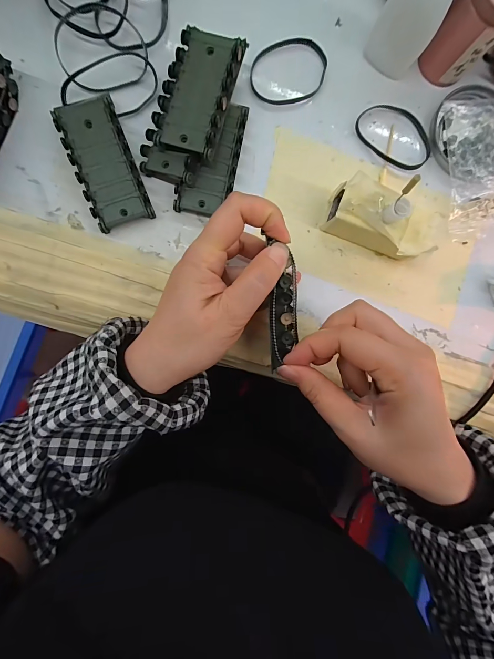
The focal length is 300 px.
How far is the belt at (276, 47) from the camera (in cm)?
24.9
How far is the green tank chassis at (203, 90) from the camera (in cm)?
21.7
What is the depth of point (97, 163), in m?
0.218
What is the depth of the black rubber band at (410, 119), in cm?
26.1
